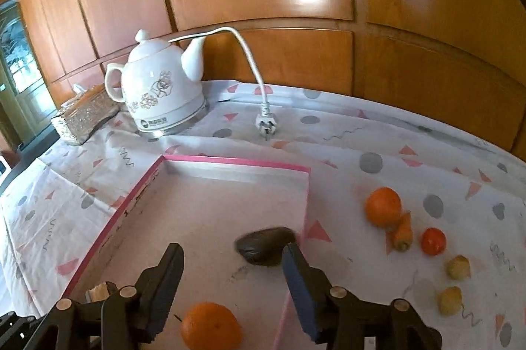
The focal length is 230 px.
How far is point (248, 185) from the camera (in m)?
0.259
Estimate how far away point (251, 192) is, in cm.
25.0
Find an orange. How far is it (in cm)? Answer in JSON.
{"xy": [210, 329], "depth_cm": 12.6}
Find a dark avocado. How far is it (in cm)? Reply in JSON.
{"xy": [265, 246], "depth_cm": 17.3}
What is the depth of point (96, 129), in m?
0.515
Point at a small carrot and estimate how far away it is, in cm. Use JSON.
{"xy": [403, 233], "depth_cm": 16.8}
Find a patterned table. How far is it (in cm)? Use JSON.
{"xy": [367, 135], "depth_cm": 28.8}
